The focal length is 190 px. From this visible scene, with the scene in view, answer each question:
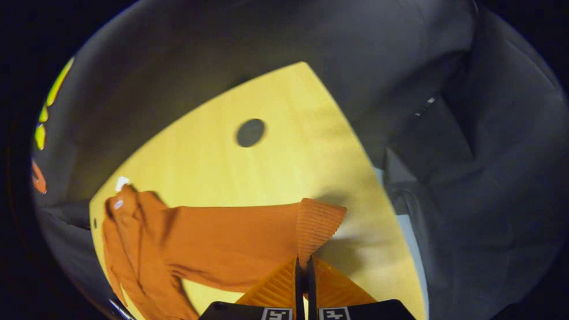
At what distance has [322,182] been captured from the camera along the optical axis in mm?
215

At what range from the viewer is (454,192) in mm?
393

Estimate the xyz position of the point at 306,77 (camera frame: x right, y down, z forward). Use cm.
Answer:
(3.5, -16.6, 29.8)

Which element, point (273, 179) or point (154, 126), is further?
point (154, 126)

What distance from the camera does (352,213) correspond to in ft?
0.62

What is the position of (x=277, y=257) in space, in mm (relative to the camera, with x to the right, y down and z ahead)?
(-11, 131, 192)

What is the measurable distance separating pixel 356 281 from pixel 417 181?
23.25 inches

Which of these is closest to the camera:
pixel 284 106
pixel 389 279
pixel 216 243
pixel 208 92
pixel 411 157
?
pixel 389 279

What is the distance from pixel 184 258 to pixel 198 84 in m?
0.35

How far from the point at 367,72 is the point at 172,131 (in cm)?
44.8

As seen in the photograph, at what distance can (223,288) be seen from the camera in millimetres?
190

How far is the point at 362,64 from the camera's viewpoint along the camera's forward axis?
30.0 centimetres

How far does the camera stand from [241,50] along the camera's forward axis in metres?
0.26

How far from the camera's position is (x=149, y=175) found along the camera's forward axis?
1.122 ft

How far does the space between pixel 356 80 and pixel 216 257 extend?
1.471 ft

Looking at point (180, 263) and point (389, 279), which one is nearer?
point (389, 279)

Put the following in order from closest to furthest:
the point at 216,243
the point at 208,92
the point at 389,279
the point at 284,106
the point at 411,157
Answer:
the point at 389,279
the point at 216,243
the point at 284,106
the point at 208,92
the point at 411,157

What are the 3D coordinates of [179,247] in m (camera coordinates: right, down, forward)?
(-0.179, 0.155, 0.236)

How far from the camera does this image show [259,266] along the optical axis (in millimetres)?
195

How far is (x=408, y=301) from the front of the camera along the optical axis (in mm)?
117

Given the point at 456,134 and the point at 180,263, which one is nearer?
the point at 180,263

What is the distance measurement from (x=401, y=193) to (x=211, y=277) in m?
0.77

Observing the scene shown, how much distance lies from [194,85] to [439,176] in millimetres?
732
